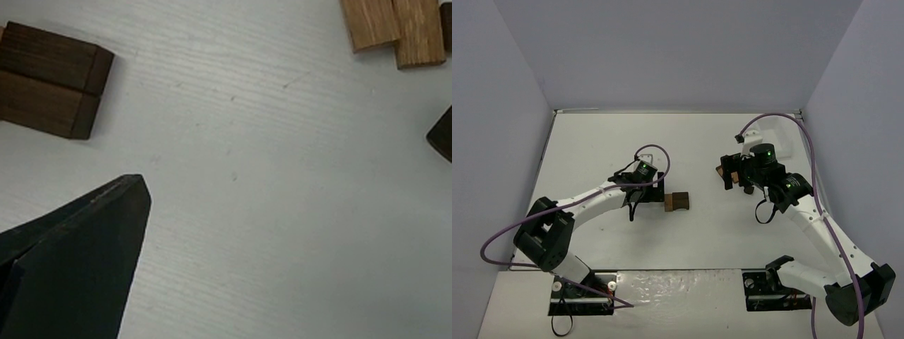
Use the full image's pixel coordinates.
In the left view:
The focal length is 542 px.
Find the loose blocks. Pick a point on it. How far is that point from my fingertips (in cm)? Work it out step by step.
Where the fingertips would meet: at (304, 187), depth ≈ 14.9 cm
Loose blocks: at (406, 11), depth ≈ 34.6 cm
Forward = object depth - fingertip depth = 34.6 - 14.9 = 19.7 cm
Right of the fingertips ≈ 6.5 cm
Down from the fingertips ≈ -8.5 cm
Straight-line distance = √(forward² + right² + down²) = √(19.7² + 6.5² + (-8.5)²) = 22.4 cm
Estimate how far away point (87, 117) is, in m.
0.342
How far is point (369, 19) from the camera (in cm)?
33.1
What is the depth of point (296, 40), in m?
0.359
